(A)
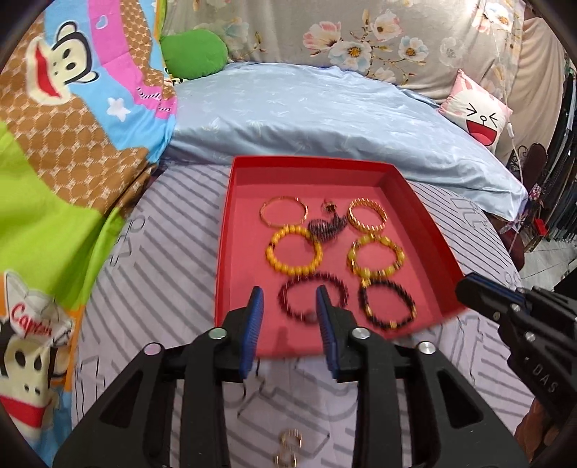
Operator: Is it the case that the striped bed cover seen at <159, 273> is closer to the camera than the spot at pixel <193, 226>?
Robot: yes
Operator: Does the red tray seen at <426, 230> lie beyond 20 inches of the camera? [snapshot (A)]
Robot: no
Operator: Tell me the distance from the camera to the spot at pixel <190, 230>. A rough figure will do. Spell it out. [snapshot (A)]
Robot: ten inches
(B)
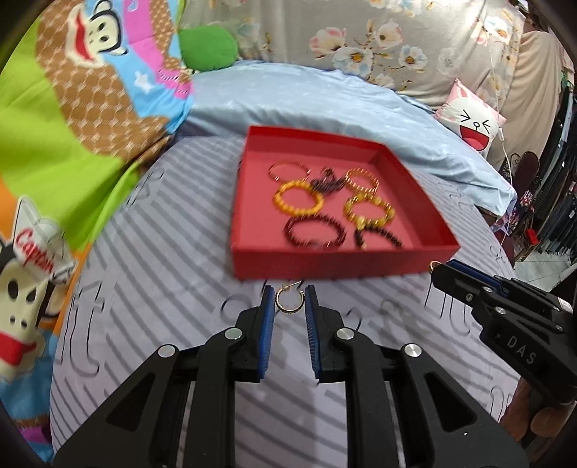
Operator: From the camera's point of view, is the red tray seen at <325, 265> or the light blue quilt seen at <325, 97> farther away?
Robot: the light blue quilt
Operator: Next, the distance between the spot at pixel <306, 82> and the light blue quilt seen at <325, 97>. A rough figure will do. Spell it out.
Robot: nine inches
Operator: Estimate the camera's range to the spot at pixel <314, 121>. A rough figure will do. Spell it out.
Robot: seventeen inches
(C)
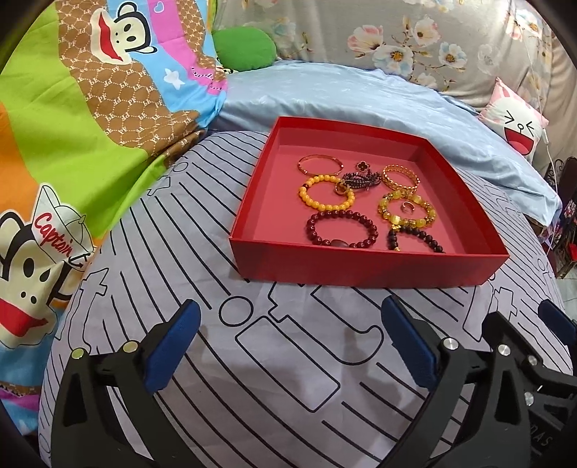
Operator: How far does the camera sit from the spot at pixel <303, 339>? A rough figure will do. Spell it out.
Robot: six inches
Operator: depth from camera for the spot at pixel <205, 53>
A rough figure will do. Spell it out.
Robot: twenty inches
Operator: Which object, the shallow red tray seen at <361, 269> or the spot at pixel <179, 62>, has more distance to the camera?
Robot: the spot at pixel <179, 62>
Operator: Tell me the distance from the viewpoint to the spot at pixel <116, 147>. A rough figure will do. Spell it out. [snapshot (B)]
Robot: ten inches
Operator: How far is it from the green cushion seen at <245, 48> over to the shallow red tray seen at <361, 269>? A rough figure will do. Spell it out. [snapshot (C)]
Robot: forty-two inches
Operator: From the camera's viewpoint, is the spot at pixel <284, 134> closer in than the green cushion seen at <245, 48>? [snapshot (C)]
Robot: yes
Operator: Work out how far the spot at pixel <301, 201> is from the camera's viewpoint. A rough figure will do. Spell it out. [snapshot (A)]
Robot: twelve inches
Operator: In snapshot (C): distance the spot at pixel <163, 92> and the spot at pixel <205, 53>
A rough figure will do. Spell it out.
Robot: fifteen inches
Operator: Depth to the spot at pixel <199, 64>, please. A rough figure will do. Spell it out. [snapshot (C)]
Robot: nineteen inches
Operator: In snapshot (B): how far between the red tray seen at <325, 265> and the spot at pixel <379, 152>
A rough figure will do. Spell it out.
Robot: eleven inches
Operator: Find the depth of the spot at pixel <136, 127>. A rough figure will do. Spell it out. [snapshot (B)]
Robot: eleven inches
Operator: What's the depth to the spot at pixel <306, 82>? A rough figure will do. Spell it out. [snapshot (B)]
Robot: twenty-eight inches
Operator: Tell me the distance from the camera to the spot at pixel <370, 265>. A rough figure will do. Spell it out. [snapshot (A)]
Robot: ten inches
